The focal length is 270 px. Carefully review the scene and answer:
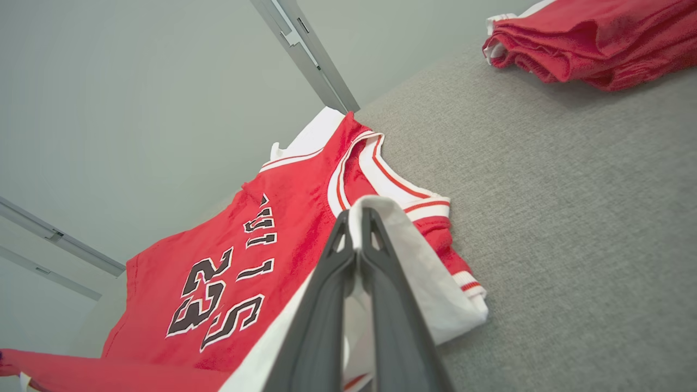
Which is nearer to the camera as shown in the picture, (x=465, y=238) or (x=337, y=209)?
(x=465, y=238)

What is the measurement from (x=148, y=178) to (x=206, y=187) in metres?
0.164

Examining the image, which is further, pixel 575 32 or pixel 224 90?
pixel 224 90

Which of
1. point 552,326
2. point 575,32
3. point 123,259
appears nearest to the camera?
point 552,326

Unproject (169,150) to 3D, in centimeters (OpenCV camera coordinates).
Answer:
(-50.0, -12.4, 73.9)

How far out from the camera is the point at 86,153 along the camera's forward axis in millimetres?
717

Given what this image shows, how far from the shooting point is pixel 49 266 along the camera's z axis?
31.79 inches

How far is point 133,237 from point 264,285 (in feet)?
3.190

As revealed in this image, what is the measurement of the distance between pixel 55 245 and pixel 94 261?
12.4 cm

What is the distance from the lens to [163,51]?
59.8 centimetres

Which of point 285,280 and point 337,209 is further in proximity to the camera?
point 337,209

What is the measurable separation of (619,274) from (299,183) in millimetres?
265

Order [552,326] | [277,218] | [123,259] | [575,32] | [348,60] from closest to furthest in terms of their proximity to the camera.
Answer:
[552,326] < [575,32] < [277,218] < [348,60] < [123,259]

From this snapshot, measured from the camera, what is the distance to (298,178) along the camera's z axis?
31.5 cm

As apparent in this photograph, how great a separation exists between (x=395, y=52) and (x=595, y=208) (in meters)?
0.618

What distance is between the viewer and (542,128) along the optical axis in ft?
0.616

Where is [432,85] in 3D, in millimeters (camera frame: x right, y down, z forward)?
(100, -133, 325)

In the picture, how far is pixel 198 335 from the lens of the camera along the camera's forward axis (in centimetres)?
23.3

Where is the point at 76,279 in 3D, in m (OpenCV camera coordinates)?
(-0.914, 0.281, 0.858)

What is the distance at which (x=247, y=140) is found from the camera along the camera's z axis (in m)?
0.742

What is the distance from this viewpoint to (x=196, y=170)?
0.781 m

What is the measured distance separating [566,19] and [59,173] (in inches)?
45.05

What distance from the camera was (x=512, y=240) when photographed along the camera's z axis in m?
0.150
